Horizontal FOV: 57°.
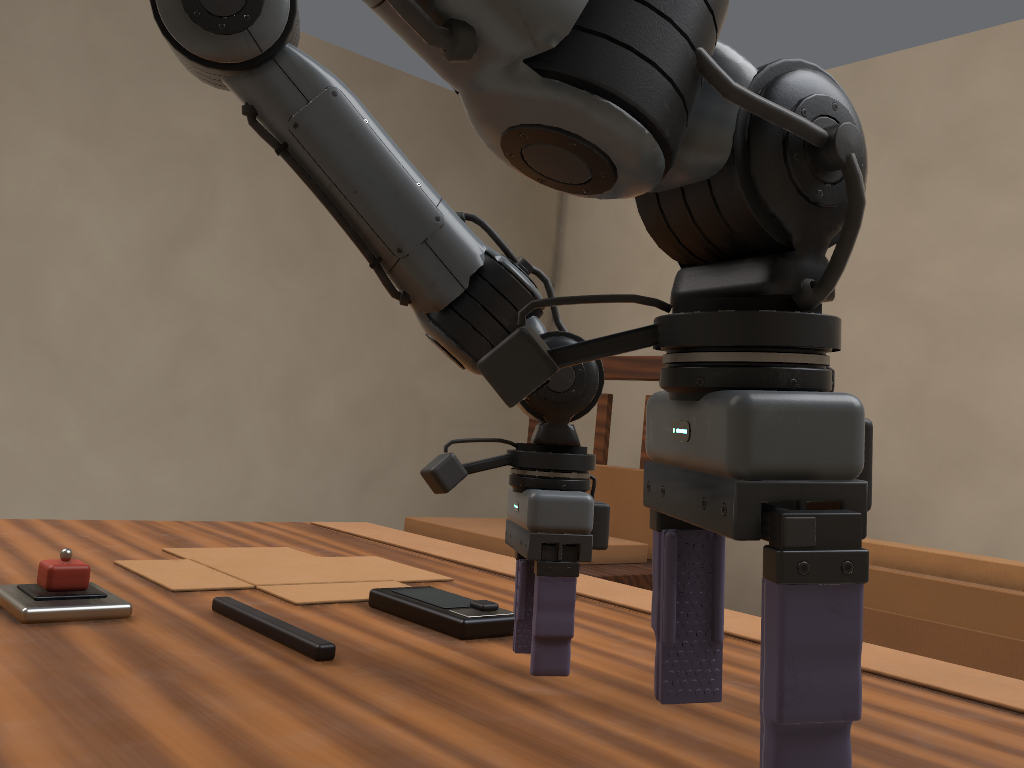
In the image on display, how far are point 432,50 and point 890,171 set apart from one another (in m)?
3.226

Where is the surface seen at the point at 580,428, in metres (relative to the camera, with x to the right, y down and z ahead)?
(0.304, 0.197, 4.154)

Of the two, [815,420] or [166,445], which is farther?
[166,445]

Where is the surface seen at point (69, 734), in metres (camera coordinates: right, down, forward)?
(-0.248, 0.196, 0.525)

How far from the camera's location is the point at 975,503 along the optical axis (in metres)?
2.856

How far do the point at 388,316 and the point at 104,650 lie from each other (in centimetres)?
311.3

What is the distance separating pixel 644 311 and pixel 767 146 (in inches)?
144.18

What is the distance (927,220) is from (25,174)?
2868 millimetres

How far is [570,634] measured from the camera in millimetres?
683

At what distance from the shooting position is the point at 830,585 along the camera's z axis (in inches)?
11.77

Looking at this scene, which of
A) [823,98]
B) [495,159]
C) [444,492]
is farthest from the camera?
[495,159]

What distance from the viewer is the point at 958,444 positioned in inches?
114.67

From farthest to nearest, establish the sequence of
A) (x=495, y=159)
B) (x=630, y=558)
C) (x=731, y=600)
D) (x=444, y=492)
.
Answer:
(x=495, y=159)
(x=731, y=600)
(x=630, y=558)
(x=444, y=492)

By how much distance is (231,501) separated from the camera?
11.010ft

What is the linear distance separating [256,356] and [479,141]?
4.599ft

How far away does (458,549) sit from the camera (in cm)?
146.1

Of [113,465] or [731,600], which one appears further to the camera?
[731,600]

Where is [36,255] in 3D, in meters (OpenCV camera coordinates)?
(-1.482, -0.400, 2.921)

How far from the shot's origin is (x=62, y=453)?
2.981 m

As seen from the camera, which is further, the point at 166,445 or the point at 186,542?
the point at 166,445

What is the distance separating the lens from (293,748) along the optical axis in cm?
53.6

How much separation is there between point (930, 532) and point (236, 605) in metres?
2.634

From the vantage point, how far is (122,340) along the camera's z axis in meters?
3.096
